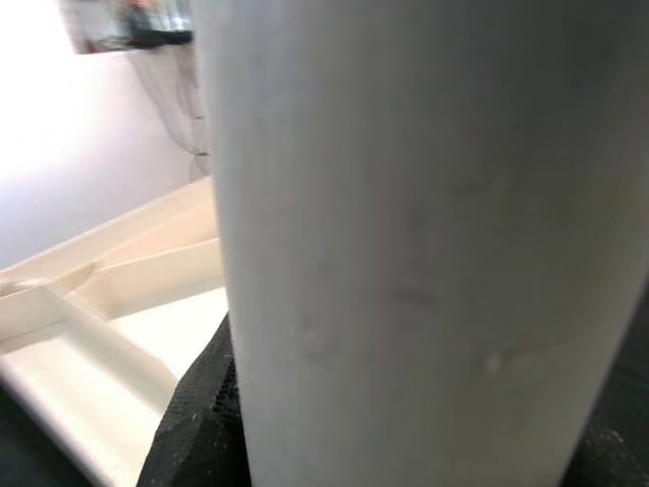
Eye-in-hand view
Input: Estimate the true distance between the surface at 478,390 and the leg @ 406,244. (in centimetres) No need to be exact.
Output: 2 centimeters
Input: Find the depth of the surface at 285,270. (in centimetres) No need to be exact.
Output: 5 centimeters
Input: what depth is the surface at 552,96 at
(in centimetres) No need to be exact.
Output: 4 centimeters
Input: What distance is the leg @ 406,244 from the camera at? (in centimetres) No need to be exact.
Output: 4 centimeters
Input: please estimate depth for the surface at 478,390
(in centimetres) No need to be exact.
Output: 5 centimeters
